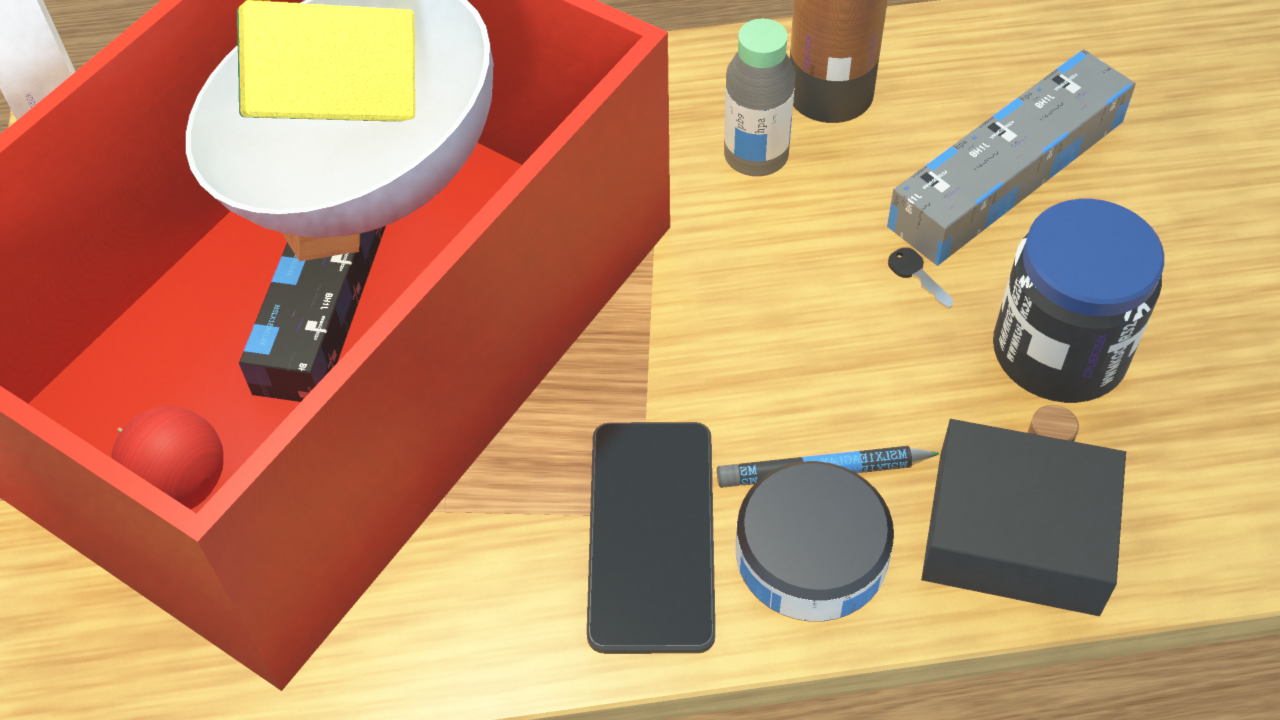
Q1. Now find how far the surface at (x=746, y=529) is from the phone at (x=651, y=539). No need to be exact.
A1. Just about 0.06 meters.

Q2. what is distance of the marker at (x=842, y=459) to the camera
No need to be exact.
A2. It's 0.87 meters away.

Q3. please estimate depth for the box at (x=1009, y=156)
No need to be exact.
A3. Approximately 0.96 meters.

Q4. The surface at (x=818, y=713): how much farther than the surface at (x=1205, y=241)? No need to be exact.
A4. Estimated 0.79 meters.

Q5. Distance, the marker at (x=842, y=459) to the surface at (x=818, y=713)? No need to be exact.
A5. 0.96 meters or so.

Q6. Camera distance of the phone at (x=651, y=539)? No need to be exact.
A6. Maybe 0.85 meters.

